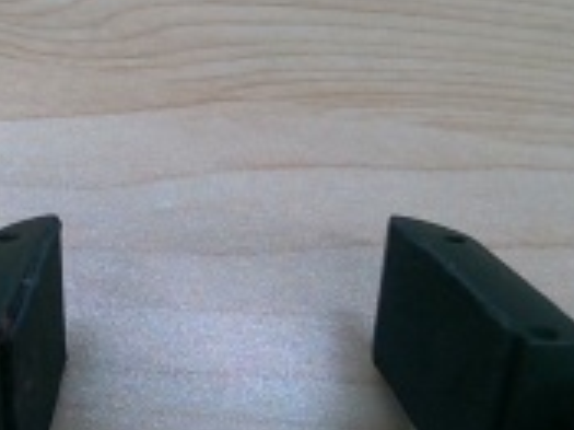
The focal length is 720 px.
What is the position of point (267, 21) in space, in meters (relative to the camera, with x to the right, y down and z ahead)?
(-0.005, -0.039, 0.147)

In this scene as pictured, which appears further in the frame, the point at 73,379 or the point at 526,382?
the point at 73,379

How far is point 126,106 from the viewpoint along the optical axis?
0.130 meters

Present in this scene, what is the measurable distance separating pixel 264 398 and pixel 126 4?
86 millimetres

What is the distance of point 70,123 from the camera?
127 millimetres

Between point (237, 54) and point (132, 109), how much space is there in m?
0.025

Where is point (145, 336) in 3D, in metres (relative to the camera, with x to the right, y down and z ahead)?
(-0.022, 0.019, 0.107)

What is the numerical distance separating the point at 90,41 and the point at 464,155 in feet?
0.242

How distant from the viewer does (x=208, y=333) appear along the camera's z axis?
0.109 metres

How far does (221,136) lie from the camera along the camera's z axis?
130mm

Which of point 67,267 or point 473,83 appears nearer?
point 67,267

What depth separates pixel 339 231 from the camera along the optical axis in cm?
12.3

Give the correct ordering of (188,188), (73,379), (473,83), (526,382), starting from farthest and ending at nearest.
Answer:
(473,83) → (188,188) → (73,379) → (526,382)

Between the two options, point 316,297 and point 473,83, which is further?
point 473,83

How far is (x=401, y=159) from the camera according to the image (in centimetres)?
13.3

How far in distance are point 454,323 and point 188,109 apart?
0.071m

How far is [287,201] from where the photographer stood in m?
0.124

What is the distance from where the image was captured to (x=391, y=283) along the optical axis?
0.312 ft

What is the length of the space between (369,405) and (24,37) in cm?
9.4

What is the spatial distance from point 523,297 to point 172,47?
8.8 centimetres

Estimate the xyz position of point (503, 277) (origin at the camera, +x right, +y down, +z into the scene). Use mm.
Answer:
(23, 7, 82)

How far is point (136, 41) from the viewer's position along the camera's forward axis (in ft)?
0.459

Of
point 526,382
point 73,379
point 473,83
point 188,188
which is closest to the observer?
point 526,382
